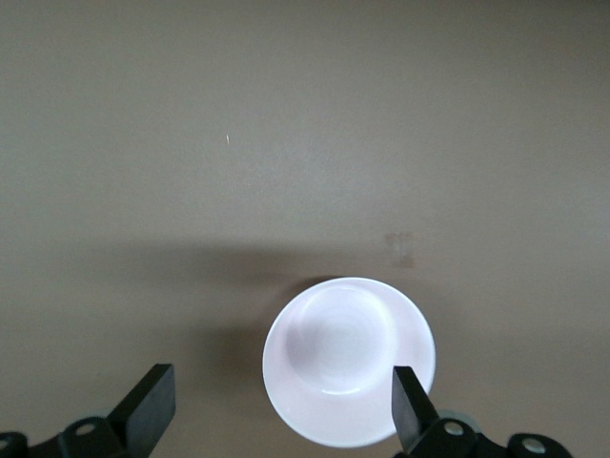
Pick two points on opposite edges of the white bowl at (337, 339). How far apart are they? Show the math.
Physical size ≈ 12.2 cm
Edges: (292, 427), (402, 294)
Size in pixels = √((402 - 292)² + (427 - 294)²) = 173 px
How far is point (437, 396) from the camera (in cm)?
30.8
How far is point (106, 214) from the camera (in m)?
0.28
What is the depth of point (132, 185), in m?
0.28
